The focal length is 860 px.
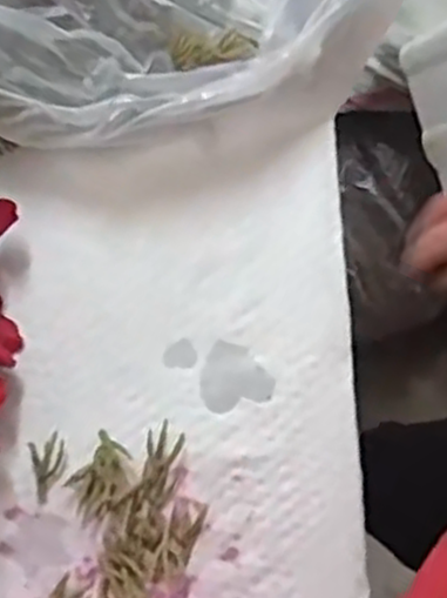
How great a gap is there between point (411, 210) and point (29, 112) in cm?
78.3

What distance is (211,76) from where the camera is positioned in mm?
549

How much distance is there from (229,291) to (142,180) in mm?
97

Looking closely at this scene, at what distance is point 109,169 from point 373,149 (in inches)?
27.57

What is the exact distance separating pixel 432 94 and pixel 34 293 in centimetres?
60.2

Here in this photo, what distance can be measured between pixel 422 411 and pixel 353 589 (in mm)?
777

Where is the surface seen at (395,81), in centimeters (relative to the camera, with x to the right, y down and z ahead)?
(21.9, -27.5, 107.8)

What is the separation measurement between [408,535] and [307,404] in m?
0.345

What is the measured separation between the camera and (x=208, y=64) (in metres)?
0.572

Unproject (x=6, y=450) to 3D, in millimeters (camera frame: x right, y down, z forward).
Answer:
(-136, 93, 547)

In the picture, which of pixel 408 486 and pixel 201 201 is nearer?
pixel 201 201

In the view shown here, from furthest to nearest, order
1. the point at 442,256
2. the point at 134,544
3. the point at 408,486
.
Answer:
the point at 408,486
the point at 134,544
the point at 442,256

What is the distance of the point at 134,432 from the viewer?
0.561 metres

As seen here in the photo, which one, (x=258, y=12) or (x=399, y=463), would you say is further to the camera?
(x=399, y=463)

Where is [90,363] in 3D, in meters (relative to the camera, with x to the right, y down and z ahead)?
(-0.087, 0.041, 0.569)

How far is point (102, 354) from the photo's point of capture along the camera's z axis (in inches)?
22.52

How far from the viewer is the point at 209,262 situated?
0.596 metres

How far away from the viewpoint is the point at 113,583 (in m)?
0.540

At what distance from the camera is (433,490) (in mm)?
850

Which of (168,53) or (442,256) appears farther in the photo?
(168,53)

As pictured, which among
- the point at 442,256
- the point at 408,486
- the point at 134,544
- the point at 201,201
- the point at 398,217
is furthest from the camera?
the point at 398,217

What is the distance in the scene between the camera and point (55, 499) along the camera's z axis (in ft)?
1.796

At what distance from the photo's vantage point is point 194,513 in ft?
1.816
